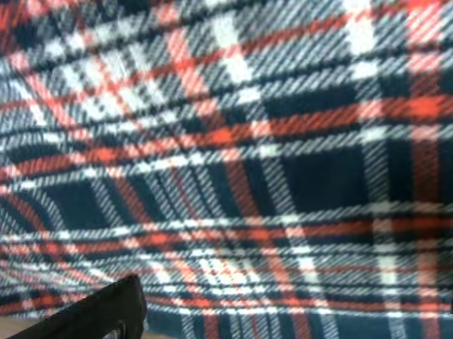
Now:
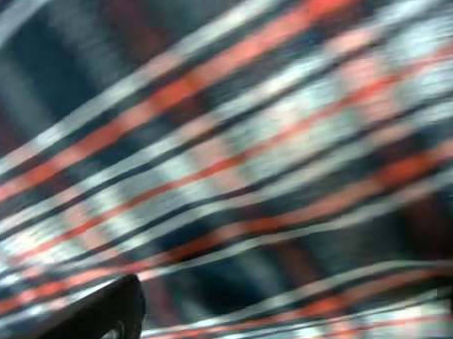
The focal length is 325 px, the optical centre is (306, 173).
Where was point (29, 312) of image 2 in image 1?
[134, 166]
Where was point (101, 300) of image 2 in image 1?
on the gripper
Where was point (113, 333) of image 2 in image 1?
on the gripper
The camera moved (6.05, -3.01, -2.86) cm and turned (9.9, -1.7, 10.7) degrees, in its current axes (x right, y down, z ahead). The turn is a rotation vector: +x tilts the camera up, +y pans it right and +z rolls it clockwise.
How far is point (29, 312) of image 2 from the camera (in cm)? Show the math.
In image 1: (134, 166)
Lens distortion: small
With the camera's turn undone = (134, 166) rotated by (-9.9, 1.7, -10.7) degrees = (150, 253)
Disparity in x = 150 - 29 = 121 px
Pixels from centre = 150 - 306 = -156 px
Depth = (focal length × move right - pixels from centre × move ahead) / disparity = (325 × 6.05 - (-156) × (-2.86)) / 121 = (1966.25 - 446.16) / 121 = 1520.09 / 121 = 12.6 cm
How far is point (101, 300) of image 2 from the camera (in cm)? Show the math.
In image 1: it moves with the camera, so can't triangulate
Depth by eye ≈ 7.4 cm
